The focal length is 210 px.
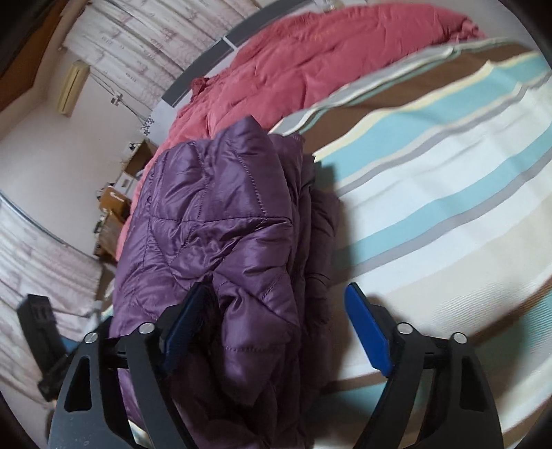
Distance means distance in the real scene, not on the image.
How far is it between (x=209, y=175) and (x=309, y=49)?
0.667 meters

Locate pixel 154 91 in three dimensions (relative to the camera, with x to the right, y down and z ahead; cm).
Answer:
(-134.8, -153.8, 167.7)

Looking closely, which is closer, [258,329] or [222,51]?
[258,329]

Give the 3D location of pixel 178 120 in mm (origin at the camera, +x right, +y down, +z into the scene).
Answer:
(-738, -826, 1317)

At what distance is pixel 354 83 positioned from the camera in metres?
0.236

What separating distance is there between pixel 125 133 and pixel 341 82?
9.206 ft

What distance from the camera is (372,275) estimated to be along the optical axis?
0.420ft

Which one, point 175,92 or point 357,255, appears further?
point 175,92

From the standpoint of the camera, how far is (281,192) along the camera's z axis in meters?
0.115

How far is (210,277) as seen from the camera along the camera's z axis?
110 mm

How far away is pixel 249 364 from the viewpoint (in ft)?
0.258

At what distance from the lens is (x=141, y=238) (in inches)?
5.80

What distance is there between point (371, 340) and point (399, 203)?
0.333 feet

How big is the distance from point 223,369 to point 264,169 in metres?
0.106

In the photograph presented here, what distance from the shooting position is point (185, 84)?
168.1 cm

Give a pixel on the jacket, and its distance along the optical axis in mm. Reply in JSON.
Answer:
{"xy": [221, 221], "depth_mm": 115}

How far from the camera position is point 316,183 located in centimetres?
19.5

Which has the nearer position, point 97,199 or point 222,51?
point 222,51
